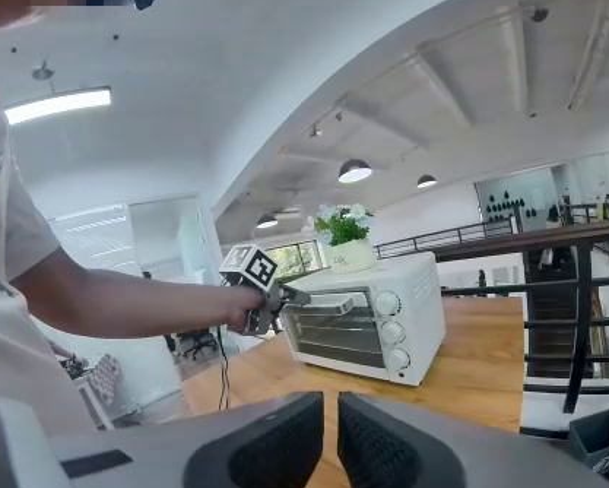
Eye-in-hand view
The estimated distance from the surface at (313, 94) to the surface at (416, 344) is 1.69 m.
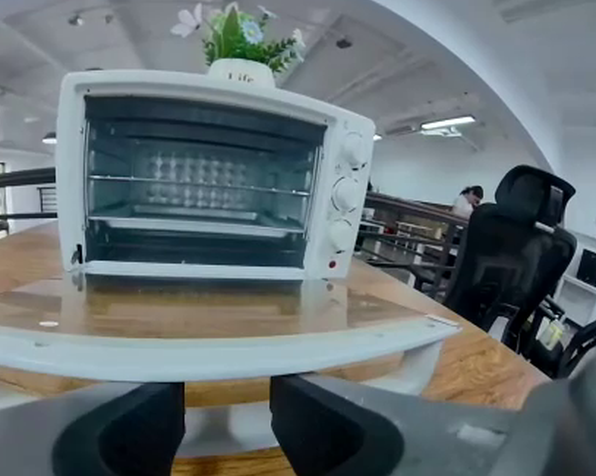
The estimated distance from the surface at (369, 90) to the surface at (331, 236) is 4.97 m.
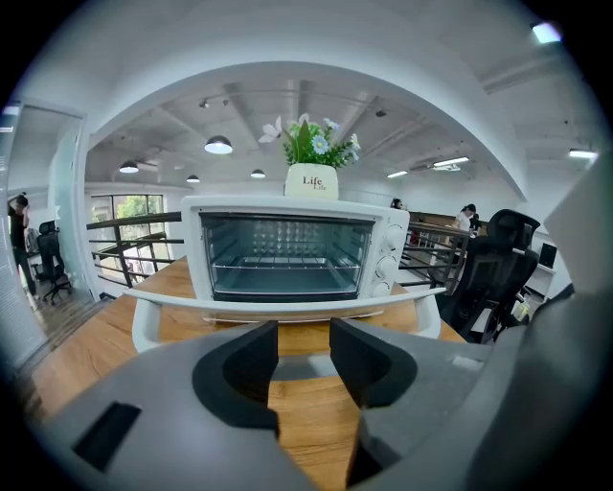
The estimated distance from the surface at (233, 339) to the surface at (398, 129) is 4.69 m.
